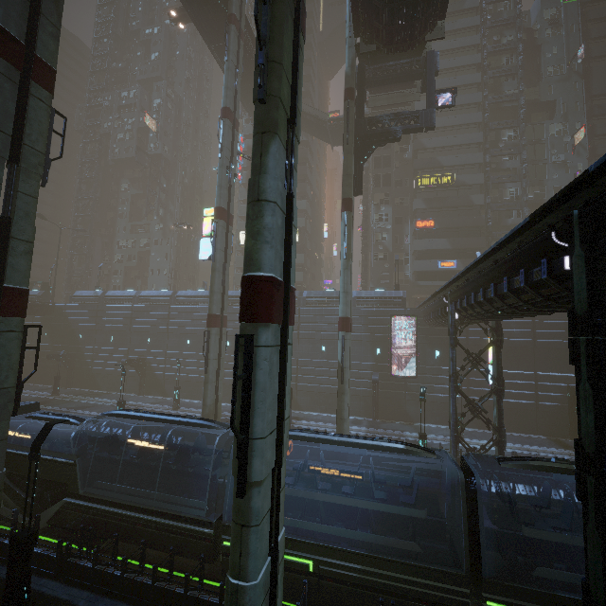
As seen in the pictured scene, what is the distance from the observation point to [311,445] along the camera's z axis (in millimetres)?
23656

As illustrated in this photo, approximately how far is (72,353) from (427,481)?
47.3m

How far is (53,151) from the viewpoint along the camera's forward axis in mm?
72938

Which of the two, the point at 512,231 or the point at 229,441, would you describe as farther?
the point at 229,441

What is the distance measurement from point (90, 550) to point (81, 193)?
7087 cm

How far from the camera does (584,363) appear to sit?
680 centimetres

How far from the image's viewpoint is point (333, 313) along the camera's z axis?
3494cm

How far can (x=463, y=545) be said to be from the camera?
29.6 ft

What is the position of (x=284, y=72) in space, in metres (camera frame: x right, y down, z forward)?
(-0.47, -5.91, 7.77)

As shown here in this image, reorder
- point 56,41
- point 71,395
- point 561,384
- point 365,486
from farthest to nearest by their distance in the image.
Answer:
point 71,395
point 561,384
point 56,41
point 365,486

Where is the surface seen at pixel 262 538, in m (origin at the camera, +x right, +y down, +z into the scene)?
(-0.90, 5.25, 6.76)

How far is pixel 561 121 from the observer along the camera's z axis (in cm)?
4259

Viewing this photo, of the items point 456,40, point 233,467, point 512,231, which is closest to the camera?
point 233,467

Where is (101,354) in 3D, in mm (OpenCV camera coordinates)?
(-28181, 7228, 42438)

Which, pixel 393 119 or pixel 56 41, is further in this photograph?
pixel 393 119

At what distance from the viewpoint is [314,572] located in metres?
9.94

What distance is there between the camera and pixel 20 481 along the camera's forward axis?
13.3m

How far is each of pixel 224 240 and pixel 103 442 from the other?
16770 mm

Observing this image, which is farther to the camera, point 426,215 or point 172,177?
point 172,177

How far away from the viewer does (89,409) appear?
32375 mm

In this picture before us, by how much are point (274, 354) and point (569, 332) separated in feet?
23.1

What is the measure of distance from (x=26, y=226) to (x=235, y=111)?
21.8 metres

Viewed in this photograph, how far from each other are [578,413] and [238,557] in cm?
825
